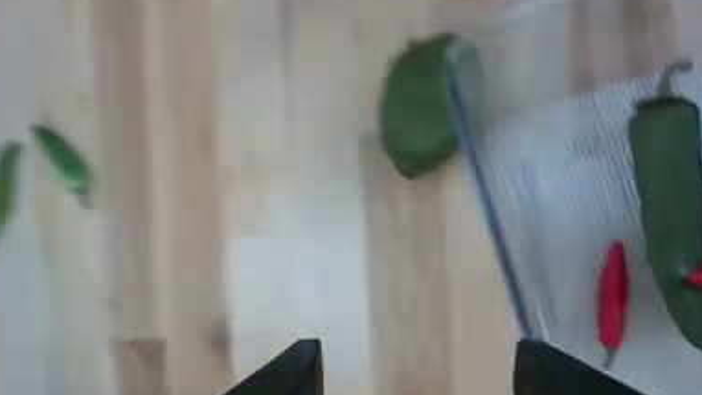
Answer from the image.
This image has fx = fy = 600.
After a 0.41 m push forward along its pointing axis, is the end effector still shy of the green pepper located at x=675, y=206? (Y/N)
N
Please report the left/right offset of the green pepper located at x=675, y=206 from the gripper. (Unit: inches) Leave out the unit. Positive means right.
5.5
